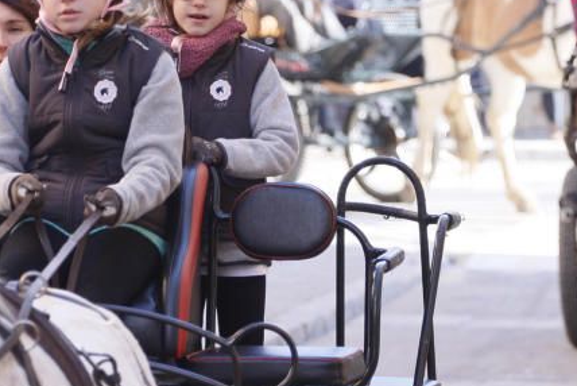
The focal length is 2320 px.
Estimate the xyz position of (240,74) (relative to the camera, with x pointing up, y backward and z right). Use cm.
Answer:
(31, -614, -13)

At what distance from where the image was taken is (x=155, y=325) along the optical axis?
5.45 metres

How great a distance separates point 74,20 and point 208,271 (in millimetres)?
853

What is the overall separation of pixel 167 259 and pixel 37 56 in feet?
1.86

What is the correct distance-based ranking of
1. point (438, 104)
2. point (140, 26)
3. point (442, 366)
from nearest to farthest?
point (140, 26) < point (442, 366) < point (438, 104)

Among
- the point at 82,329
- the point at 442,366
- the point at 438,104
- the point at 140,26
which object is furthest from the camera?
the point at 438,104

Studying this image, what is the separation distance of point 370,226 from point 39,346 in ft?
49.1

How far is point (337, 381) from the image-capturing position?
18.2 ft

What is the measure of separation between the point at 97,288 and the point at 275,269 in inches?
449

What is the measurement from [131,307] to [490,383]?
7.11 meters

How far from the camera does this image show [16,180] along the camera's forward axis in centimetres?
506

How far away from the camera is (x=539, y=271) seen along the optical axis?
1708 centimetres

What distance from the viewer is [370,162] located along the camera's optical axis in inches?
234

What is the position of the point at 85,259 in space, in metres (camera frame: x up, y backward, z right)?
(-0.16, -5.40, -0.47)

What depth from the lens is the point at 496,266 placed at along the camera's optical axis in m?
17.3

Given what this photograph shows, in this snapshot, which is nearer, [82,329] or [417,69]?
[82,329]

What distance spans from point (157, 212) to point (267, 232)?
0.34 meters

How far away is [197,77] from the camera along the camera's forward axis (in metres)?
6.15

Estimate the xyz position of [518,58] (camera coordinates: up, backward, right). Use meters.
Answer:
(1.19, -20.65, 2.04)

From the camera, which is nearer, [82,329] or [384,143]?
[82,329]

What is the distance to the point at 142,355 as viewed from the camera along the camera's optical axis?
5.01m

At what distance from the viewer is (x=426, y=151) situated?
2156cm

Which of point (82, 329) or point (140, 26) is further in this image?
point (140, 26)
